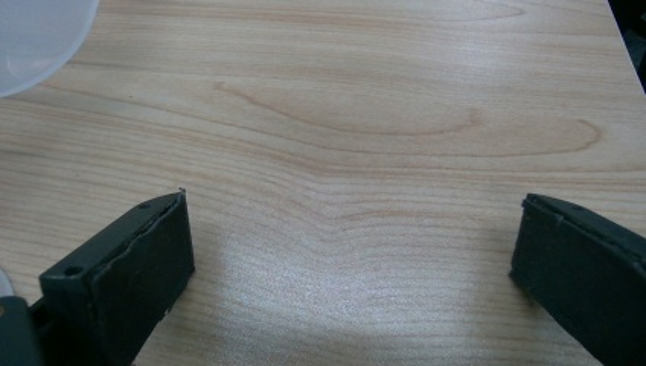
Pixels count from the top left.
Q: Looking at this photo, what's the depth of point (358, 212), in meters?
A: about 0.103m
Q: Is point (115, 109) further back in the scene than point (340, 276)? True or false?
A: true
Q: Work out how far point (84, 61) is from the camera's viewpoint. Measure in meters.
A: about 0.136m
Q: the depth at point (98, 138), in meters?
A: about 0.118m
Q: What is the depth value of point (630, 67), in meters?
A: about 0.131m
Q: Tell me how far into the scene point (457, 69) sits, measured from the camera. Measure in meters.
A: about 0.131m
